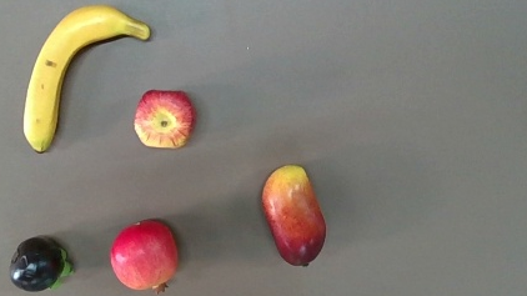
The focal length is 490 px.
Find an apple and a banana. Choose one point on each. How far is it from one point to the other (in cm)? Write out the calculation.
Apple: pixel (164, 113), depth ≈ 51.0 cm
Banana: pixel (86, 25), depth ≈ 51.3 cm
Difference in the image plane ≈ 12.5 cm
Depth difference = 51.3 − 51.0 = 0.3 cm
Straight-line distance = √(difference in the image plane² + depth difference²) = √(12.5² + 0.3²) = 12.5 cm
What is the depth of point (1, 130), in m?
0.571
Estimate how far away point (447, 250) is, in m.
0.614
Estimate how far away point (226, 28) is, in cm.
54.5
